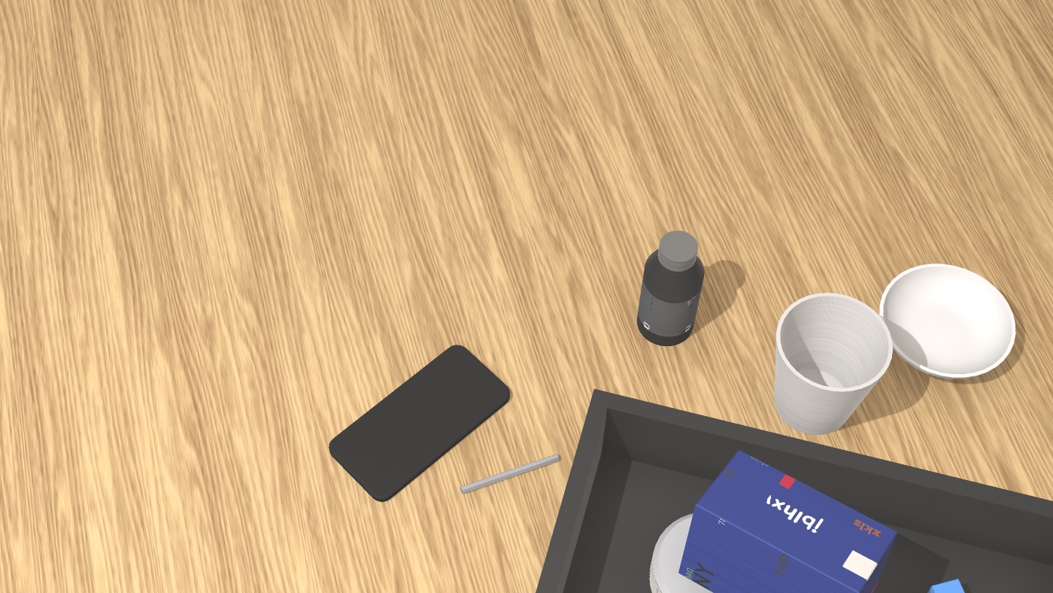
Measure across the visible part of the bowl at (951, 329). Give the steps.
Actual span ≈ 10.4 cm
Opposite edges: (926, 265), (971, 377)
Span in pixels = √((971 - 926)² + (377 - 265)²) = 121 px
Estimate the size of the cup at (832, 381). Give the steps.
Actual span ≈ 10.9 cm
Opposite edges: (831, 431), (835, 293)
Span in pixels = √((835 - 831)² + (431 - 293)²) = 138 px
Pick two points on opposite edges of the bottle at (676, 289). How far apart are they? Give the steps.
Actual span ≈ 4.7 cm
Opposite edges: (641, 283), (700, 293)
Span in pixels = √((700 - 641)² + (293 - 283)²) = 60 px
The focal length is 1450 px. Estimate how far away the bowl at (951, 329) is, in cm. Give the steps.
Depth = focal length · actual span / span in pixels = 1450 · 10.4 / 121 = 124.6 cm
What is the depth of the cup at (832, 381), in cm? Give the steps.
Depth = focal length · actual span / span in pixels = 1450 · 10.9 / 138 = 114.5 cm
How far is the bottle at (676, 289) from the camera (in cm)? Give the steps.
Depth = focal length · actual span / span in pixels = 1450 · 4.7 / 60 = 113.6 cm
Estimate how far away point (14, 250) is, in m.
1.25
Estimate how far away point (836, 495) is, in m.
1.10
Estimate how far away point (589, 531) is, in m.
1.11
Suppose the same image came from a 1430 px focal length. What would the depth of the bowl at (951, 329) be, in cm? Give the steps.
Depth = focal length · actual span / span in pixels = 1430 · 10.4 / 121 = 122.9 cm
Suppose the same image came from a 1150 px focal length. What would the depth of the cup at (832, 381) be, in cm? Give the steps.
Depth = focal length · actual span / span in pixels = 1150 · 10.9 / 138 = 90.8 cm
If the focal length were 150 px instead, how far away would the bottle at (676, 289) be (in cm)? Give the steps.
Depth = focal length · actual span / span in pixels = 150 · 4.7 / 60 = 11.8 cm
